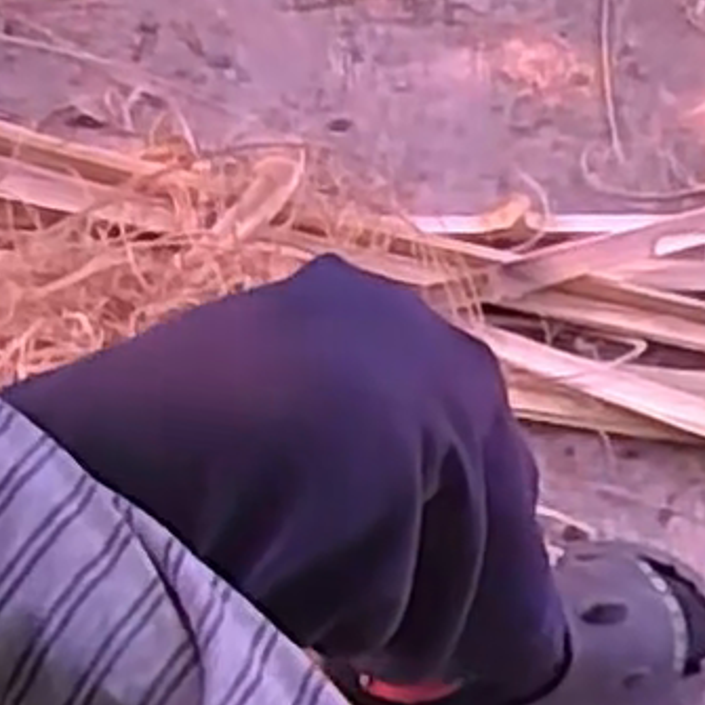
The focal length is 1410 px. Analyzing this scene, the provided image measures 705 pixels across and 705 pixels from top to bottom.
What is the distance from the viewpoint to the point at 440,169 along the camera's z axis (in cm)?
124.5

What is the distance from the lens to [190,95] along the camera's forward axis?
1285mm

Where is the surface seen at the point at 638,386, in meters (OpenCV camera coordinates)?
(0.221, 0.027, 1.119)

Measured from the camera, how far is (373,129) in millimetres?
1270

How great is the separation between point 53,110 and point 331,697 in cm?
87.5

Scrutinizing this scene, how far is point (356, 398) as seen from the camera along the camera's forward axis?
0.487 m

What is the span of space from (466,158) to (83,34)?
373mm

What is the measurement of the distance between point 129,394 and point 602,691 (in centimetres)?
55.9

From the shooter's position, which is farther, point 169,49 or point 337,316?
point 169,49

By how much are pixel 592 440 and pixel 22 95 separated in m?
0.590

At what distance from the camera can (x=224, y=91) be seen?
1295 millimetres

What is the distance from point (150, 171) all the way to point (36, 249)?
0.443 ft

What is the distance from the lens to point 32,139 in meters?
1.174

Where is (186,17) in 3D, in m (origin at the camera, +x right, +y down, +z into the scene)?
(-0.155, -0.310, 1.327)

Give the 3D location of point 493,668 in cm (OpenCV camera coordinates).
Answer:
(8.3, 18.7, 82.9)

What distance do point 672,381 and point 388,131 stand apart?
341 millimetres

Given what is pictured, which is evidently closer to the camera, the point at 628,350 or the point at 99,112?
the point at 628,350

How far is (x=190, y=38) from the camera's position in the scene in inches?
51.74

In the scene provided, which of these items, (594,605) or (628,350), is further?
(628,350)

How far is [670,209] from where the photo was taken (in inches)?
47.26

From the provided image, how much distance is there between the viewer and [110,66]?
49.92 inches

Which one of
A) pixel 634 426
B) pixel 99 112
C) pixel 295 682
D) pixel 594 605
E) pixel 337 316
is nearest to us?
pixel 295 682

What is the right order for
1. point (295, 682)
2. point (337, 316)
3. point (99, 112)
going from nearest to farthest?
point (295, 682) → point (337, 316) → point (99, 112)
